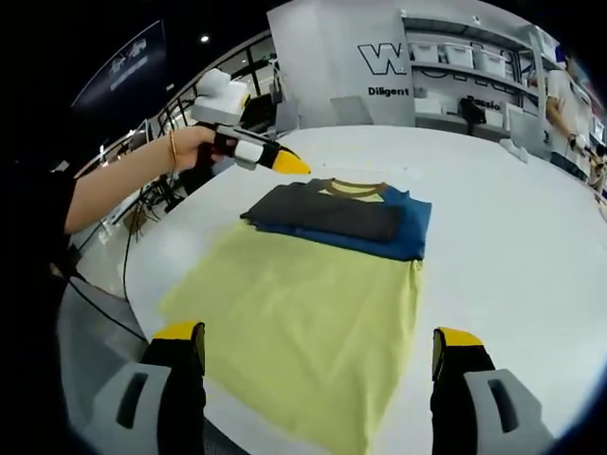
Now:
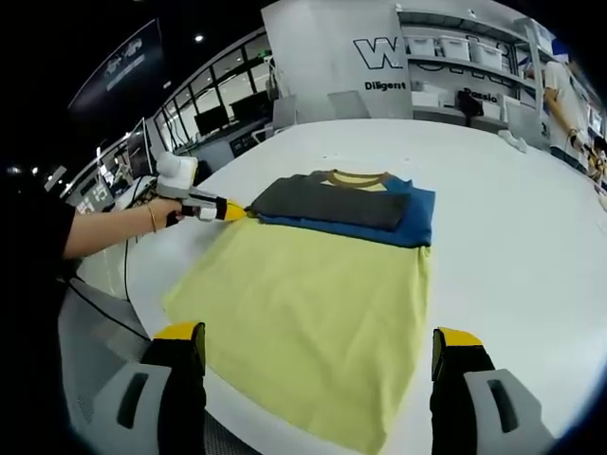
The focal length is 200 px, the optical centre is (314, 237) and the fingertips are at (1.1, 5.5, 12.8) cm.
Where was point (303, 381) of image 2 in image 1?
[292, 387]
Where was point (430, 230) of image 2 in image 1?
[423, 244]
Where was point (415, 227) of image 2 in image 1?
[409, 239]
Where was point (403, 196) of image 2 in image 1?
[399, 208]
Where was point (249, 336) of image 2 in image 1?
[243, 341]
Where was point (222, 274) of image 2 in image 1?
[218, 280]
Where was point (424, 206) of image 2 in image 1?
[419, 218]
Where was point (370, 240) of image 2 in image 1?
[364, 252]
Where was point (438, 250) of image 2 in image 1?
[431, 263]
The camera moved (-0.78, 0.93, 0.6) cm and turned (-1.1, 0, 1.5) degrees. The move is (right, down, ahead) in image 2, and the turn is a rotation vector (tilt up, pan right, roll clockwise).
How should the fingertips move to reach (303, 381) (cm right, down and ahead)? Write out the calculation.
In image 1: (292, 387)
Lens distortion: too large to triangulate
Depth by eye ≈ 15.3 cm
Right of the camera ≈ -1.1 cm
Down from the camera ≈ 13.5 cm
From the fingertips = (right, down, depth) − fingertips = (-1.1, 13.5, 15.3) − (1.1, 5.5, 12.8) = (-2.2, 8.0, 2.5) cm
Is that point where the fingertips would close? no
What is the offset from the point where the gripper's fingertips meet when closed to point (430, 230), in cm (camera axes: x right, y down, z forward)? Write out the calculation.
In image 1: (423, 244)
Lens distortion: too large to triangulate
Depth by eye ≈ 24.3 cm
Right of the camera ≈ 15.9 cm
Down from the camera ≈ -1.0 cm
From the fingertips = (right, down, depth) − fingertips = (15.9, -1.0, 24.3) − (1.1, 5.5, 12.8) = (14.8, -6.5, 11.5) cm
Is that point where the fingertips would close? no
